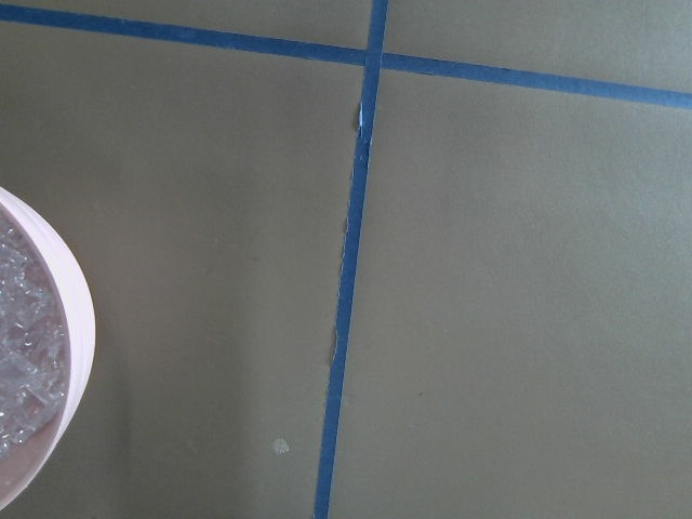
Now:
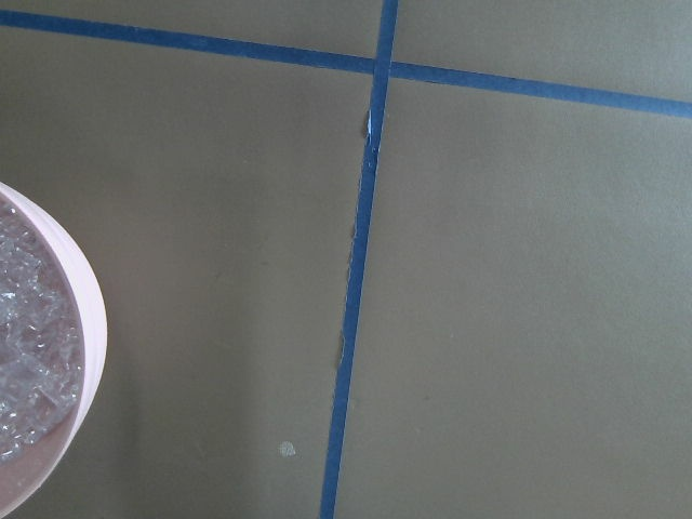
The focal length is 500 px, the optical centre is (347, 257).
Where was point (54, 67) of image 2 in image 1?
[39, 61]
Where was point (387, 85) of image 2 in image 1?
[378, 77]
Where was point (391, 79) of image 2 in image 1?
[383, 70]
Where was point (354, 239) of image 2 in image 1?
[346, 234]
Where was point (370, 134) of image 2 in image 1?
[361, 127]
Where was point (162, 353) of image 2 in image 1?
[153, 350]
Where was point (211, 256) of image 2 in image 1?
[201, 252]
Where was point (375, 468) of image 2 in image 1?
[370, 465]
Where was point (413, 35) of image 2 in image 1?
[405, 25]
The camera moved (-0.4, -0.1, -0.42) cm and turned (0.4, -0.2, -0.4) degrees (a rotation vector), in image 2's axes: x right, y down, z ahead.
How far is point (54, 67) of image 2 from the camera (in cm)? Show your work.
Match in image 1: (39, 61)
Lens distortion: small
Corrected for the turn = (39, 61) rotated by (-0.4, 0.2, 0.4) degrees = (44, 63)
Parallax in x = 44 - 54 = -10 px
Pixels from centre = 44 - 347 = -303 px
Depth = (focal length × move right - pixels from centre × move ahead) / parallax = (500 × (-0.4) - (-303) × (-0.42)) / (-10) = (-200 - 127.26) / (-10) = -327.26 / (-10) = 32.7 cm
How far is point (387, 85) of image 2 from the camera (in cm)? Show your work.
Match in image 1: (378, 77)
Lens distortion: small
Corrected for the turn = (378, 77) rotated by (-0.4, 0.2, 0.4) degrees = (381, 81)
Parallax in x = 381 - 387 = -6 px, too small to triangulate
Depth by eye ≈ 33.4 cm
